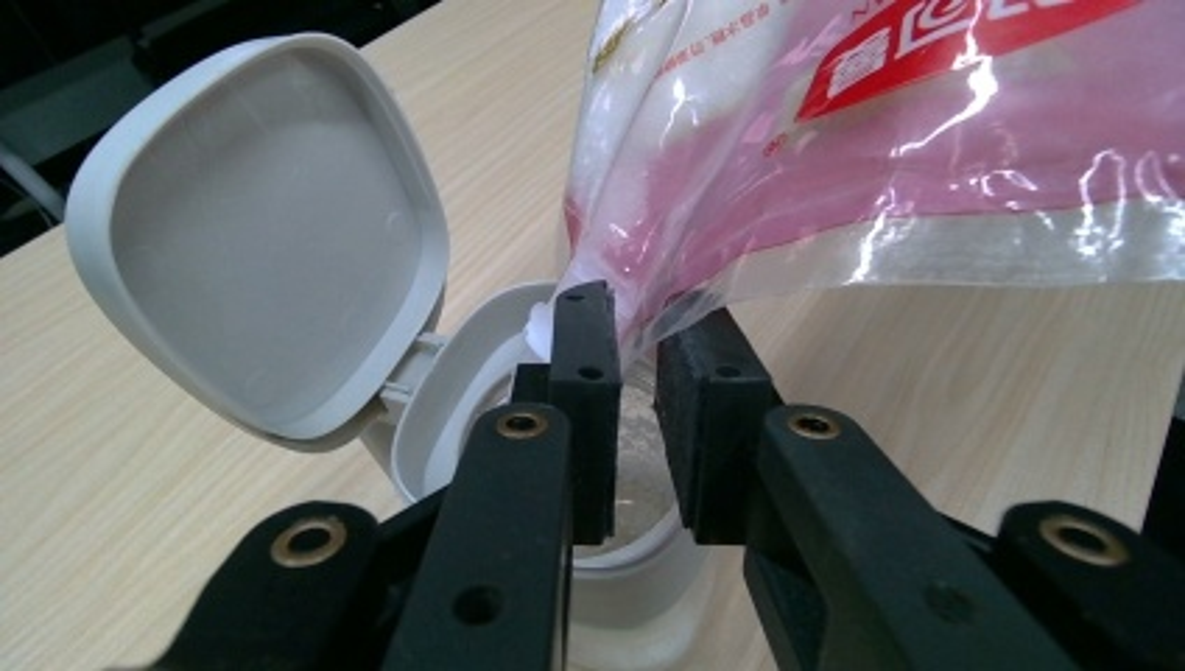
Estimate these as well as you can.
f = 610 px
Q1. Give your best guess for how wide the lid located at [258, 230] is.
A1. 3.0 in or so.

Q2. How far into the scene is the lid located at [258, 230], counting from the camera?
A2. About 4.8 in.

